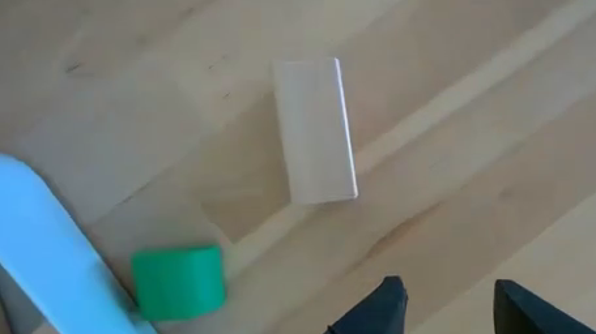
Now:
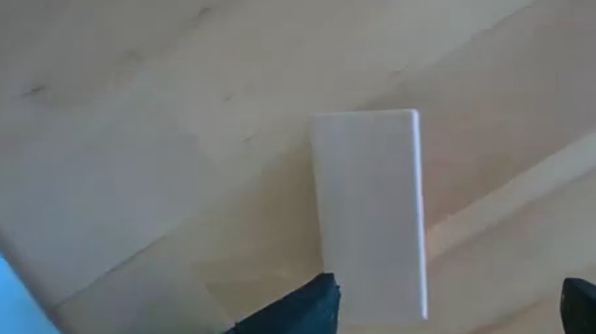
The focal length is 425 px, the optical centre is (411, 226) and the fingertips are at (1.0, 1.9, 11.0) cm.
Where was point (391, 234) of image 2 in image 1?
[329, 144]
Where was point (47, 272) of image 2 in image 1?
[81, 201]
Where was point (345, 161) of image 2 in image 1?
[295, 95]
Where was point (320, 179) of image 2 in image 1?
[282, 112]
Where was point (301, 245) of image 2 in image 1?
[267, 170]
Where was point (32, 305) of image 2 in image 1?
[73, 225]
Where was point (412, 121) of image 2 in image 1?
[335, 66]
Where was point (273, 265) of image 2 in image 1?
[247, 186]
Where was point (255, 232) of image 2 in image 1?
[234, 163]
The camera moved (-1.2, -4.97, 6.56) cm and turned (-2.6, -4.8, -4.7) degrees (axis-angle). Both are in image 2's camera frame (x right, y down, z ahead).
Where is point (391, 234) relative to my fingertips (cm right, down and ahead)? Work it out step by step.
Same point in image 1: (329, 144)
Lens distortion: small
With the camera's turn undone = (329, 144) rotated by (2.6, 4.8, 4.7) degrees = (372, 120)
Shift in y = 120 - 234 = -114 px
Pixels from centre = 120 - 226 = -106 px
Depth = (focal length * move down - pixels from centre * move ahead) / shift = (425 * (-4.97) - (-106) * 6.56) / (-114) = (-2112.25 - (-695.36)) / (-114) = -1416.89 / (-114) = 12.4 cm
Right of the camera = (x - centre x) * depth / focal length = (391 - 411) * 12.4 / 425 = -0.6 cm
Down from the camera = (y - centre y) * depth / focal length = (234 - 226) * 12.4 / 425 = 0.2 cm
From the fingertips = (right, down, depth) - fingertips = (-0.6, 0.2, 12.4) - (1.0, 1.9, 11.0) = (-1.6, -1.7, 1.4) cm
Between the fingers? no
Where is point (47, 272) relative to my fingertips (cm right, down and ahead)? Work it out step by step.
Same point in image 1: (81, 201)
Lens distortion: small
With the camera's turn undone = (81, 201) rotated by (2.6, 4.8, 4.7) degrees = (137, 159)
Shift in y = 159 - 272 = -113 px
Pixels from centre = 159 - 226 = -67 px
Depth = (focal length * move down - pixels from centre * move ahead) / shift = (425 * (-4.97) - (-67) * 6.56) / (-113) = (-2112.25 - (-439.52)) / (-113) = -1672.73 / (-113) = 14.8 cm
Right of the camera ≈ -12.9 cm
Down from the camera ≈ 1.6 cm
From the fingertips = (right, down, depth) - fingertips = (-12.9, 1.6, 14.8) - (1.0, 1.9, 11.0) = (-13.9, -0.3, 3.8) cm
Between the fingers? no
